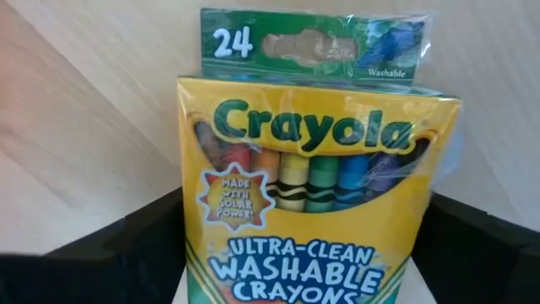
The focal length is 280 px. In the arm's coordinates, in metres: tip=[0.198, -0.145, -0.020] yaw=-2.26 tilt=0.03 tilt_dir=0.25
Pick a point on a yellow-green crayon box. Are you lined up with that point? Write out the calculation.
Yellow-green crayon box: at (316, 194)
Going straight down, the gripper lands at: (295, 200)
Offset right in the picture ≈ 0.003 m
Offset up in the picture ≈ 0.020 m
Picture right, in the arm's axes = (cos(yaw), sin(yaw)) = (cos(-2.26), sin(-2.26)) = (-0.636, -0.772)
Picture up, in the arm's axes = (-sin(yaw), cos(yaw)) = (0.772, -0.636)
Move = offset right · picture right + offset up · picture up = 0.003 · (-0.636, -0.772) + 0.020 · (0.772, -0.636) = (0.014, -0.015) m
Goal = tip + move = (0.198, -0.145) + (0.014, -0.015) = (0.212, -0.160) m
Distance to move = √(0.014² + (-0.015)²) = 0.021 m
Lined up (within 0.02 m)? 0.021 ≥ 0.02, so no
